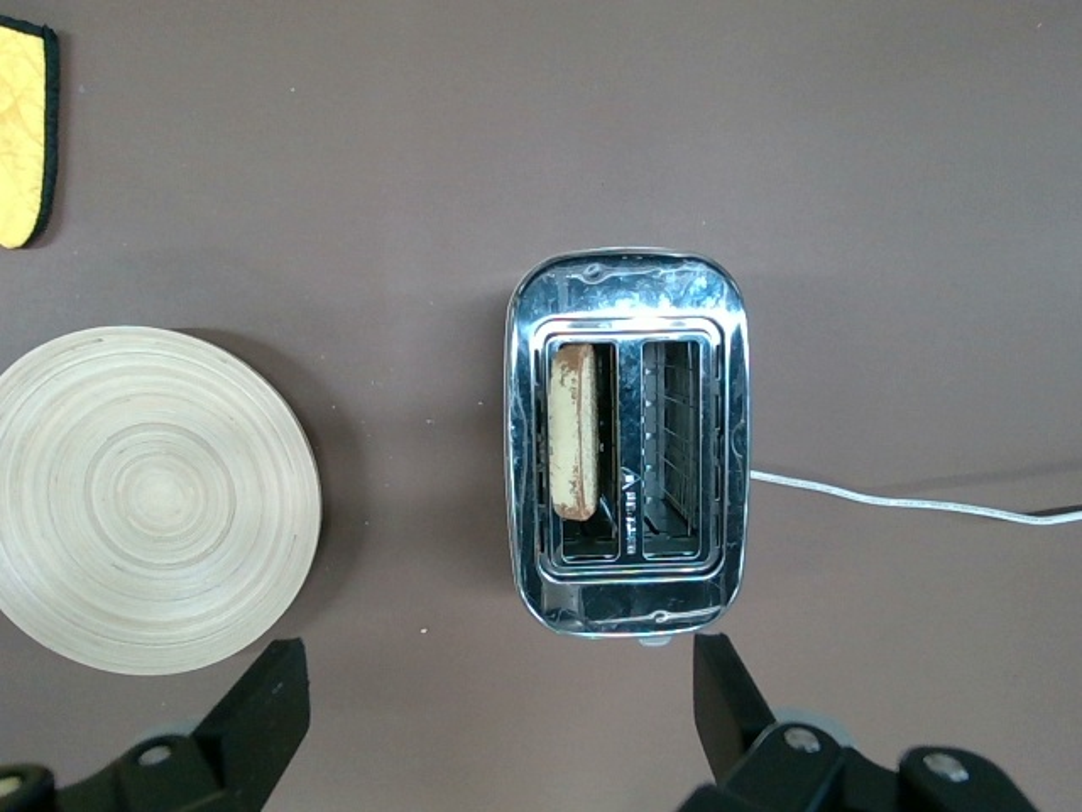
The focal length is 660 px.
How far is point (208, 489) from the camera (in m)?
0.572
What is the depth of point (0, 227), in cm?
55.7
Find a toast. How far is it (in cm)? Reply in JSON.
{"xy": [573, 432], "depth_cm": 41.0}
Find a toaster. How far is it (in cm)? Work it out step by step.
Position in the image: (626, 584)
Opposite edges: (624, 249), (629, 635)
Apparent span = sqrt((629 - 624)**2 + (635 - 249)**2) = 386 px
Physical span ~ 24.4 cm
Distance from the camera = focal length * physical span / apparent span = 660 * 24.4 / 386 = 41.7 cm
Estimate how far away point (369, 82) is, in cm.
56.1
